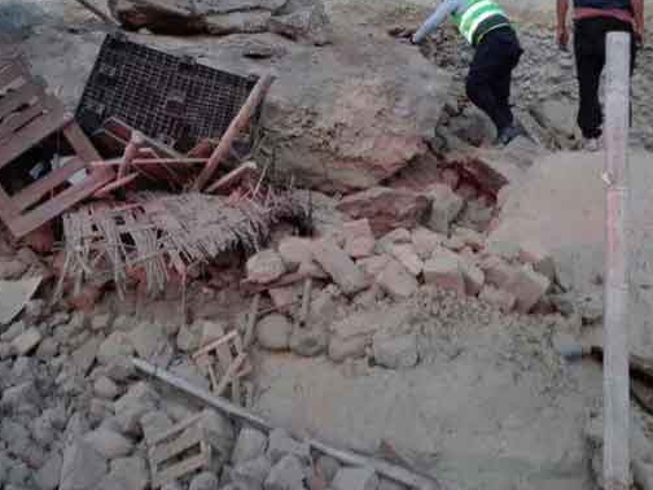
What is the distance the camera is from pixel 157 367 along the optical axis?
5.11 metres

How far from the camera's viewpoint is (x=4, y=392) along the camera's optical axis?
16.2 ft

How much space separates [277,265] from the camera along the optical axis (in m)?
5.42

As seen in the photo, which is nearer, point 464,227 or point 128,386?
point 128,386

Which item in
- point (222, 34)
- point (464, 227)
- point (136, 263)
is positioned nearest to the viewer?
point (136, 263)

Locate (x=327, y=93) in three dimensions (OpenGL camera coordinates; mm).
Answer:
(4, 972, -6756)

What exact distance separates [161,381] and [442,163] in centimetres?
274

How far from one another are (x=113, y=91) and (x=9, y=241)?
3.46ft

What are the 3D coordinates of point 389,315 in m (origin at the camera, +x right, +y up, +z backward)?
(0.31, -0.35, -5.23)

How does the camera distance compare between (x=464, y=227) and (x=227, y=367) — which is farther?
(x=464, y=227)

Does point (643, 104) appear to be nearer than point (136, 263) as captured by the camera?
No

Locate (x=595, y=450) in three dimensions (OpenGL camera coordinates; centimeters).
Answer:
(115, -88, -452)

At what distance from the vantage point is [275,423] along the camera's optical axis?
4887mm

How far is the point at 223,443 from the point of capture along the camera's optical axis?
15.3 ft

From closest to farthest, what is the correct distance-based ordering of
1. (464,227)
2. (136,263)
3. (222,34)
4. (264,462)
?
(264,462), (136,263), (464,227), (222,34)

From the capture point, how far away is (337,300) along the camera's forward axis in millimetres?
5388

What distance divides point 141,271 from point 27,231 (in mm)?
721

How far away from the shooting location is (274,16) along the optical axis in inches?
315

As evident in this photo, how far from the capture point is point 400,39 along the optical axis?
844 cm

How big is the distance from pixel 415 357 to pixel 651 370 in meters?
1.08

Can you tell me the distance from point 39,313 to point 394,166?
7.77 feet

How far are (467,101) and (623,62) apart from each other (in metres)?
3.74

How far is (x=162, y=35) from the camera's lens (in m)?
7.68
